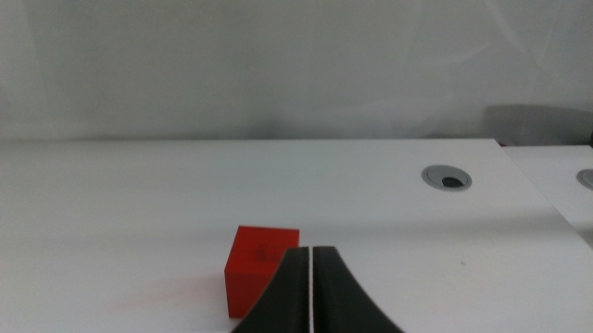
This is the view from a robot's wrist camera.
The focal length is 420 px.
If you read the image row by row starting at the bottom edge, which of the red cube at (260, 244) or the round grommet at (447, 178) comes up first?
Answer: the red cube
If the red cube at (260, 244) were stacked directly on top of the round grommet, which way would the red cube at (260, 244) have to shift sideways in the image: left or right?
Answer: right
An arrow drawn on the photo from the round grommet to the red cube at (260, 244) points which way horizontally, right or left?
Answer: left
